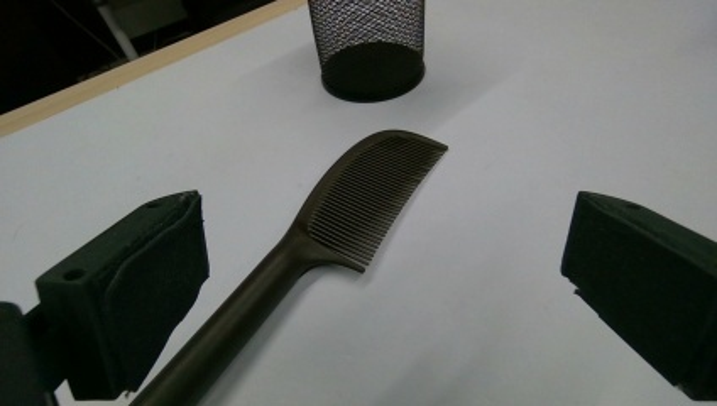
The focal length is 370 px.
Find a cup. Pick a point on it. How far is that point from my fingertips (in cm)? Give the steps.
Where the fingertips would meet: pixel (391, 209), depth ≈ 11.2 cm
Cup: pixel (367, 29), depth ≈ 23.4 cm
Forward = object depth - fingertip depth = 23.4 - 11.2 = 12.2 cm
Right of the fingertips ≈ -0.4 cm
Down from the fingertips ≈ -11.3 cm
Total distance = sqrt(forward^2 + right^2 + down^2) = sqrt(12.2^2 + (-0.4)^2 + (-11.3)^2) = 16.6 cm
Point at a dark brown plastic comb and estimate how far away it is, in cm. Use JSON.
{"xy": [362, 192], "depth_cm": 20.7}
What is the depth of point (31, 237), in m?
0.22
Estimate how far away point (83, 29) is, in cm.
141.9
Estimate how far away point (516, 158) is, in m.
0.22
